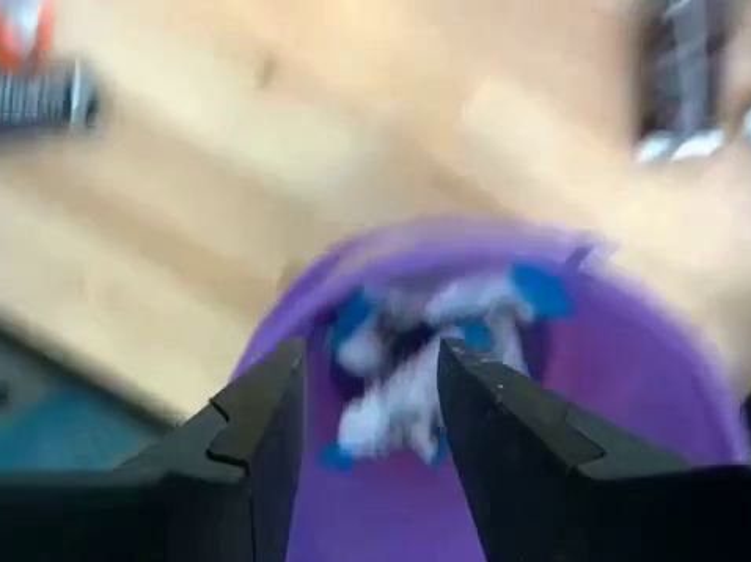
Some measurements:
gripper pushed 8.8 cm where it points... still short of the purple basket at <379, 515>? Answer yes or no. no
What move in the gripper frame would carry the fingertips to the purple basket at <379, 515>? 0.6 cm to the right, 10.0 cm down, 5.7 cm forward
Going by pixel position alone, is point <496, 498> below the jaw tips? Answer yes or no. yes
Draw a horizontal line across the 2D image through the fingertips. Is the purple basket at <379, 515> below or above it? below
